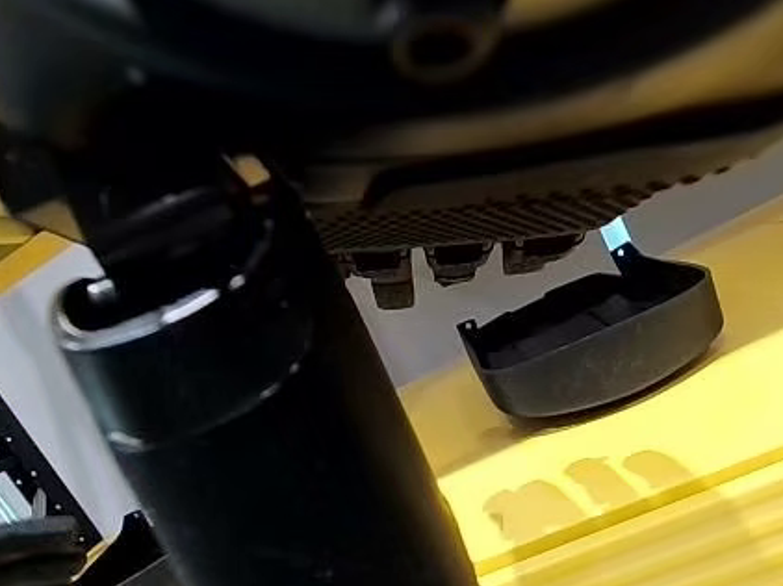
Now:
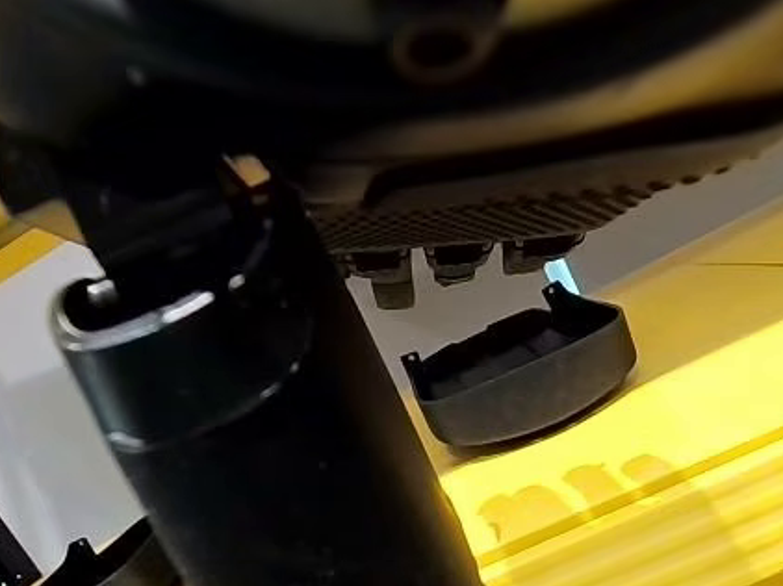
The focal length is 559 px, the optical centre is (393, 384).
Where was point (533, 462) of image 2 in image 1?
[603, 438]
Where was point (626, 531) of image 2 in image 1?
[716, 510]
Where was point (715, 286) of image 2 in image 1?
out of view
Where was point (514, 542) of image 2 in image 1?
[589, 519]
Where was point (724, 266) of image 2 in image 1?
out of view
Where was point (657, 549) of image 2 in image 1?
[751, 531]
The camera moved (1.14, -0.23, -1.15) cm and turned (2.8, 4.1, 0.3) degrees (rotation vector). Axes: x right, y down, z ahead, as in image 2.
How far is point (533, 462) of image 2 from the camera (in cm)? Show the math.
In image 1: (603, 438)
Lens distortion: small
With the camera's turn undone = (603, 438) rotated by (-2.8, -4.1, -0.3) degrees = (560, 463)
Parallax in x = 560 - 533 = 27 px
Pixels from centre = 560 - 393 = 167 px
Depth = (focal length * move right - pixels from centre * move ahead) / parallax = (559 * 1.14 - 167 * (-1.15)) / 27 = (637.26 - (-192.05)) / 27 = 829.31 / 27 = 30.7 cm
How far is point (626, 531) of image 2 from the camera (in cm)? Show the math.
In image 1: (716, 510)
Lens distortion: small
With the camera's turn undone = (716, 510) rotated by (-2.8, -4.1, -0.3) degrees = (669, 532)
Parallax in x = 669 - 626 = 43 px
Pixels from centre = 669 - 393 = 276 px
Depth = (focal length * move right - pixels from centre * move ahead) / parallax = (559 * 1.14 - 276 * (-1.15)) / 43 = (637.26 - (-317.4)) / 43 = 954.66 / 43 = 22.2 cm
